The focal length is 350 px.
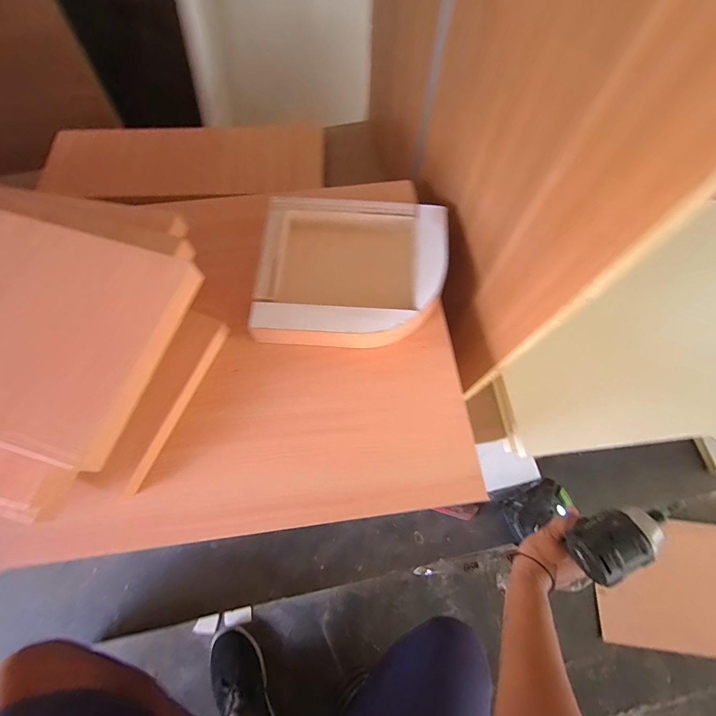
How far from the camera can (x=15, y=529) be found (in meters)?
0.267

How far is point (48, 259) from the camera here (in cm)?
23.4

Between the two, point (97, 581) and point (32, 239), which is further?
point (97, 581)

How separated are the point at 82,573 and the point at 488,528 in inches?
27.75

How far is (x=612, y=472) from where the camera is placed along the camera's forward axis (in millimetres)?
677

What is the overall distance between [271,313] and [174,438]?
137mm

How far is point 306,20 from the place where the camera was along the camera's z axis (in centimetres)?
73.2

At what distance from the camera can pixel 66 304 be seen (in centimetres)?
23.4

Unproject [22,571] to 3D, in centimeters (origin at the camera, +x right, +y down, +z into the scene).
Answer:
(-56.3, 35.9, 58.2)

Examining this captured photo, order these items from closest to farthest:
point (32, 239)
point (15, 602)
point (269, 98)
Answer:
point (32, 239), point (15, 602), point (269, 98)

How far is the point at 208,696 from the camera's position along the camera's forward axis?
731mm

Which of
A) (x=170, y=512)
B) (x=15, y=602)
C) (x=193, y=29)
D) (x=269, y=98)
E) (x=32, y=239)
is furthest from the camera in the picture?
(x=269, y=98)

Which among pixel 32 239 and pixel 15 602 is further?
pixel 15 602

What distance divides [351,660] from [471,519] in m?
0.405

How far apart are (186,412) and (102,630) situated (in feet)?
1.814

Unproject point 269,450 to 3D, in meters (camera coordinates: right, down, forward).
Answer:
(-0.076, 0.080, 0.299)

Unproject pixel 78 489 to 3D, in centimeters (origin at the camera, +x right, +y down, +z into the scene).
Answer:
(-22.0, 10.4, 27.4)

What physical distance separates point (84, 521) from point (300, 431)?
180mm

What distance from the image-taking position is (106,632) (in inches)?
22.62

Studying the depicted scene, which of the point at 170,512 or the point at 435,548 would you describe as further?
the point at 435,548

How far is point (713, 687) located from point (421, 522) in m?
0.758

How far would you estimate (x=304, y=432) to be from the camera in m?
0.305

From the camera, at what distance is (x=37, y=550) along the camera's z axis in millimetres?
264
